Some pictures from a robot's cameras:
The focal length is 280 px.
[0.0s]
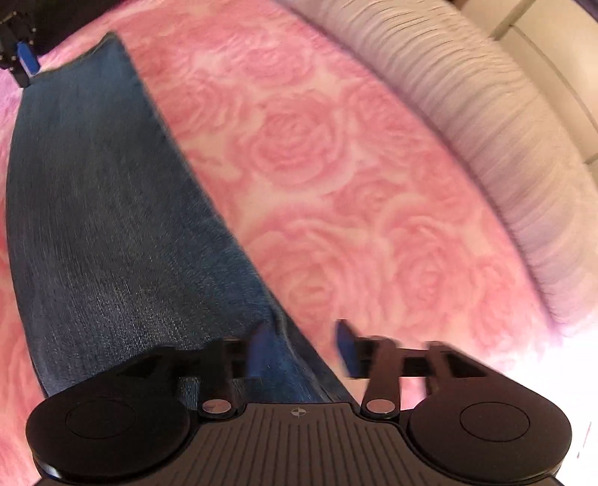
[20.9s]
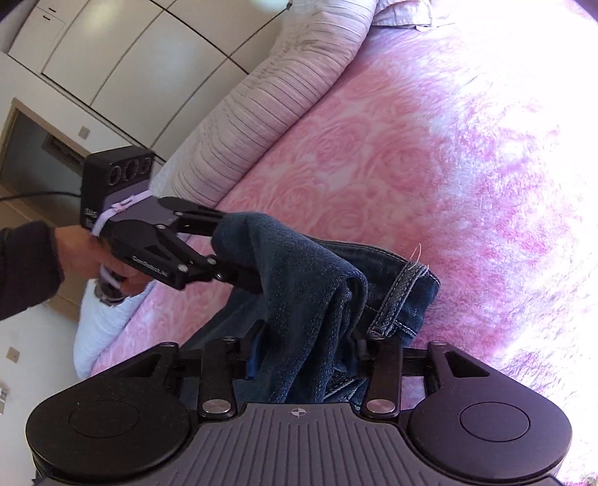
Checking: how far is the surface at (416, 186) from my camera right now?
9.3 inches
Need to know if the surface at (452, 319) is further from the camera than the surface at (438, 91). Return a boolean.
False
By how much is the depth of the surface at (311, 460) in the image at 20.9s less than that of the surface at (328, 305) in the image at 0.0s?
6.1 inches
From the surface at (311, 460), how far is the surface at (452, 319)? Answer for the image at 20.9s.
6.2 inches
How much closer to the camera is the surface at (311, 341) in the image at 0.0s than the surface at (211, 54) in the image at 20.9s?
49.4 inches
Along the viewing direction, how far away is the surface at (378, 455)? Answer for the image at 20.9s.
1.6 inches
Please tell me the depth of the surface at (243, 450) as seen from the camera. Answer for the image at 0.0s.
1.7 inches
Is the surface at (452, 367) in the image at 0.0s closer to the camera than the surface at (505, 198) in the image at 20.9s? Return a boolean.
True
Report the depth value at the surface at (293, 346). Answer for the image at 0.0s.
6.9 inches
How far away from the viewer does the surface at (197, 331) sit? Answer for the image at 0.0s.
6.1 inches
